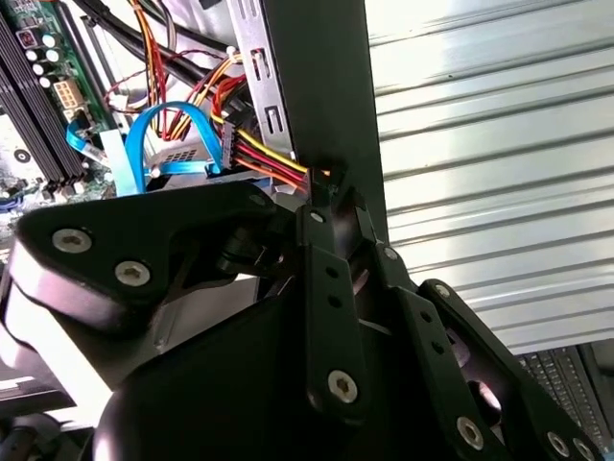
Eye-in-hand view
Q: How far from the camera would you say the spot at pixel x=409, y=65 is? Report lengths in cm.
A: about 30.8 cm
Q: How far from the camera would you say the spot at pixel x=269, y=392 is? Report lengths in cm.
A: about 6.7 cm
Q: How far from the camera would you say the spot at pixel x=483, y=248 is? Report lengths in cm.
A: about 41.0 cm
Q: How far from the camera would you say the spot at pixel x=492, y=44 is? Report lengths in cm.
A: about 30.2 cm
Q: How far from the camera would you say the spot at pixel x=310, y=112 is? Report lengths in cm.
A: about 15.3 cm
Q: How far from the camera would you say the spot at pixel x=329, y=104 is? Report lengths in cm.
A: about 15.1 cm
